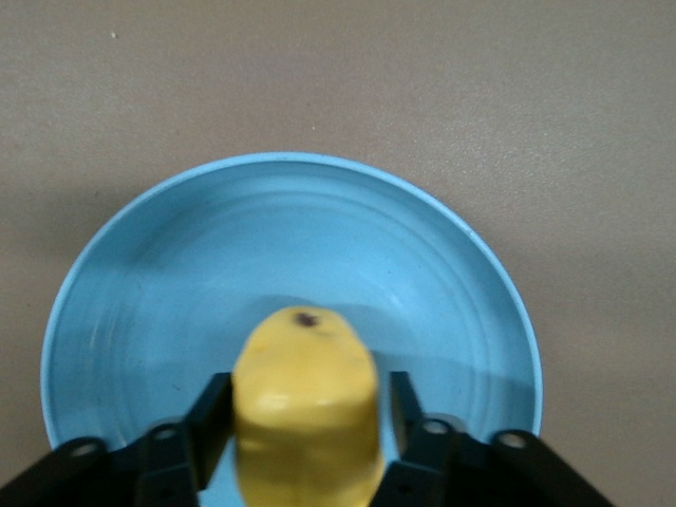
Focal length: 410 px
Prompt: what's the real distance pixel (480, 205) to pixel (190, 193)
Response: 11.4 centimetres.

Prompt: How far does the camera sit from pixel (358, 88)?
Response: 16.2 centimetres.

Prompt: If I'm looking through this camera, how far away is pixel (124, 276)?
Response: 16.2 centimetres.

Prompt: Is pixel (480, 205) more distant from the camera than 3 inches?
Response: Yes.

